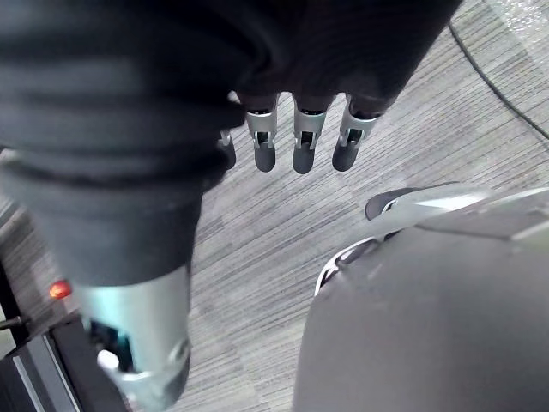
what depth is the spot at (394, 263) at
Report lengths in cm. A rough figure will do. 16
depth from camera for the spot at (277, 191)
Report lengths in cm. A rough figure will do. 64
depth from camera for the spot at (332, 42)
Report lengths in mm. 61
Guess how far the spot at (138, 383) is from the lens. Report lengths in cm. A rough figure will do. 7
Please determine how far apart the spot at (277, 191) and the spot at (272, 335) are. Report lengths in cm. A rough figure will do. 38
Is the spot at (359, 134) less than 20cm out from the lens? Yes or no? yes
